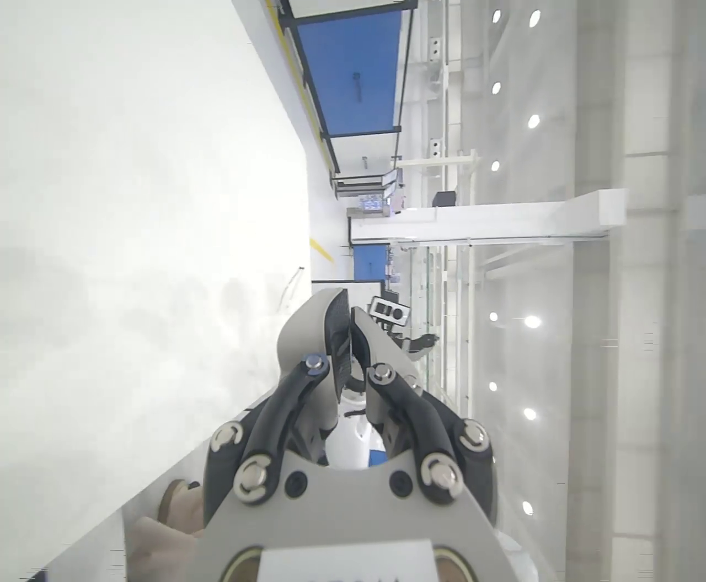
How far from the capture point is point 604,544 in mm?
2520

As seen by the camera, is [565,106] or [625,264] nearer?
[625,264]

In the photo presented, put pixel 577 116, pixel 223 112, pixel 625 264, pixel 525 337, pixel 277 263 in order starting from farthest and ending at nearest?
pixel 525 337
pixel 577 116
pixel 625 264
pixel 277 263
pixel 223 112

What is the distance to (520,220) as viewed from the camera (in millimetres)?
3301

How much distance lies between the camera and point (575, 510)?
288.9 cm

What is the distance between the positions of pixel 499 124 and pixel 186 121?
5350 millimetres

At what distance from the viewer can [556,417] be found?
3.128 meters

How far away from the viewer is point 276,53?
164.8 centimetres

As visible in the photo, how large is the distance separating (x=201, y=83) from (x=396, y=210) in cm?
446.0

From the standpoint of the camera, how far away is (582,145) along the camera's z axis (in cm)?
272.7

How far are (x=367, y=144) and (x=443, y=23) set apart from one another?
358.8 centimetres

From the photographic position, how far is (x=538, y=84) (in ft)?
10.722

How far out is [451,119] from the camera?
185.33 inches

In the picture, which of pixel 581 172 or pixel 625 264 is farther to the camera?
pixel 581 172

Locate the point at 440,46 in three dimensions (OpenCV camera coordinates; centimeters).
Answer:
(168.2, -475.8, 445.2)

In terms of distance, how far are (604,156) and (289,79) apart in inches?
127.55

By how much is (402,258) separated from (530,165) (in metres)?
2.438

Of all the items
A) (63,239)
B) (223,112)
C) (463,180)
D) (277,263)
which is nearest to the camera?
(63,239)

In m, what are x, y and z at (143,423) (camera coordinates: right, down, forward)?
(-0.175, 0.100, 0.211)

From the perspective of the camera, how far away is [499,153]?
397.8 centimetres

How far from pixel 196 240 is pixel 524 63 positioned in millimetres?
5452

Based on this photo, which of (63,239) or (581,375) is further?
(581,375)

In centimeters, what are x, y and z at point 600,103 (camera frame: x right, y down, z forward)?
(267.7, -216.4, 252.2)
